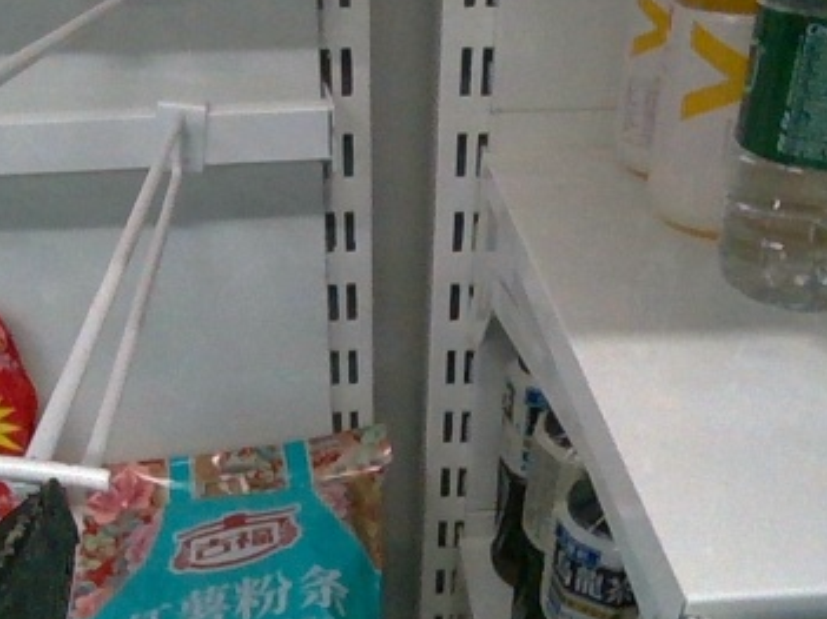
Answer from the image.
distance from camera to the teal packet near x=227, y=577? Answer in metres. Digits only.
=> 0.521
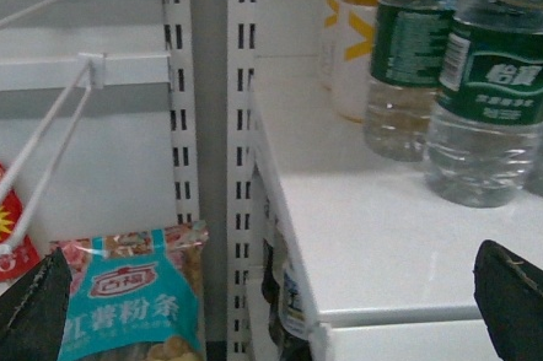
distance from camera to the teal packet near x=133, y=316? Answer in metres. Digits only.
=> 0.493
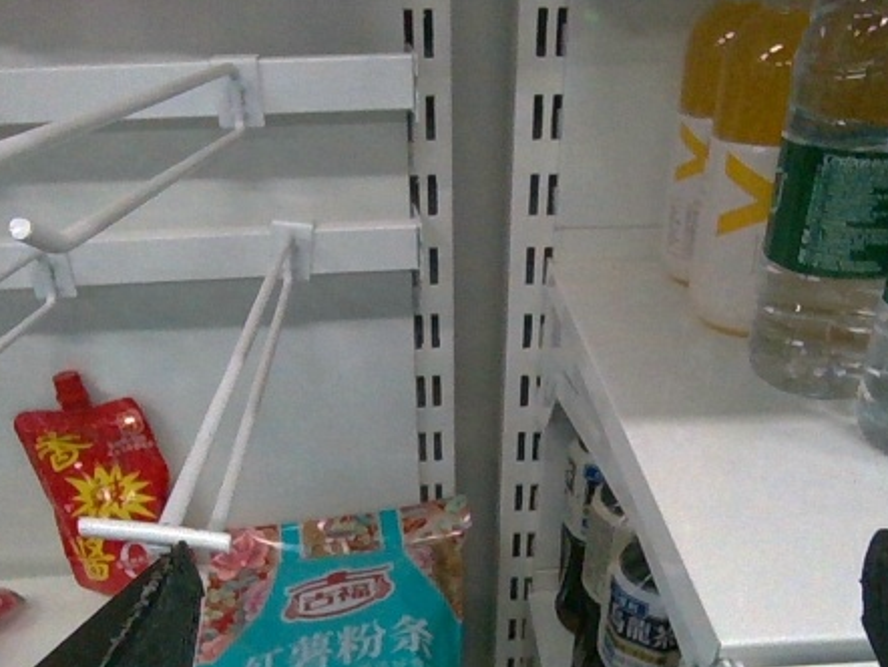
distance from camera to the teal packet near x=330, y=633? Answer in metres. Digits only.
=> 0.516
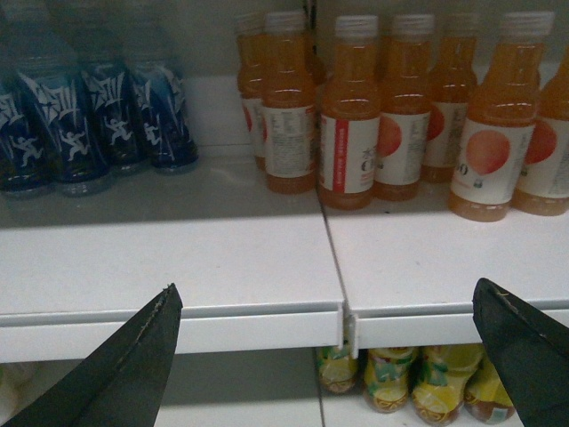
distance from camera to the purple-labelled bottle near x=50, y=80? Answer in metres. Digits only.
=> 0.383
